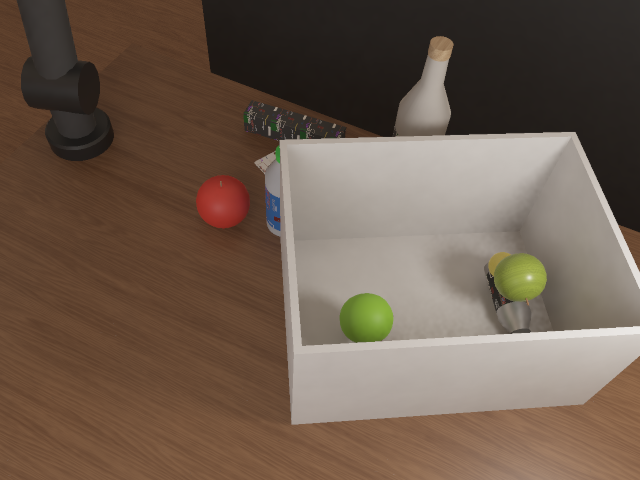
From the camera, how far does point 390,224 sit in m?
0.940

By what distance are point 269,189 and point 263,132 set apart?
0.758 feet

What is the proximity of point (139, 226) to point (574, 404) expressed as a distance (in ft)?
2.278

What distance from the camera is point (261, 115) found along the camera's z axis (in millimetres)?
1054

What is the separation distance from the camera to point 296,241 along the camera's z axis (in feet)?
3.127

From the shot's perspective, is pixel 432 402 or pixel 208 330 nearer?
pixel 432 402

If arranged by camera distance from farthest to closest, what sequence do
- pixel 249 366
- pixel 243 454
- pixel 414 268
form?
1. pixel 414 268
2. pixel 249 366
3. pixel 243 454

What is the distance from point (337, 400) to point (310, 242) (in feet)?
0.973

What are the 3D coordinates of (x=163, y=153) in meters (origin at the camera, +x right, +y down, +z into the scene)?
(-0.273, -0.151, 1.050)

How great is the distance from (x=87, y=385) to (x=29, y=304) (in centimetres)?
16.2

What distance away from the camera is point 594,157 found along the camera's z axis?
49.34 inches

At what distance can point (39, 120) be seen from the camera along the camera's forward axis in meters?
1.944

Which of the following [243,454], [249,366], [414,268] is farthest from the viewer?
[414,268]

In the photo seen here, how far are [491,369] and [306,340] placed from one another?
27.2 centimetres

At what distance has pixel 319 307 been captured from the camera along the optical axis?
88.7cm

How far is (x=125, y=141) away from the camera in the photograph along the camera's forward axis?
1.062 metres

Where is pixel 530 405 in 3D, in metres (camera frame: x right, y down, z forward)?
(0.283, 0.222, 0.809)

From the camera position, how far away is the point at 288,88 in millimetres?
1500

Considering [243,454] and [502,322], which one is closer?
[243,454]

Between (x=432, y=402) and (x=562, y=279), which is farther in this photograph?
(x=562, y=279)

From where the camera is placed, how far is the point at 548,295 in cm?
89.5

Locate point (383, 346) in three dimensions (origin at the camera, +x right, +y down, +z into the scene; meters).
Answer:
(0.065, 0.109, 0.619)

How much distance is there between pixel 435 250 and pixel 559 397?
28.4cm
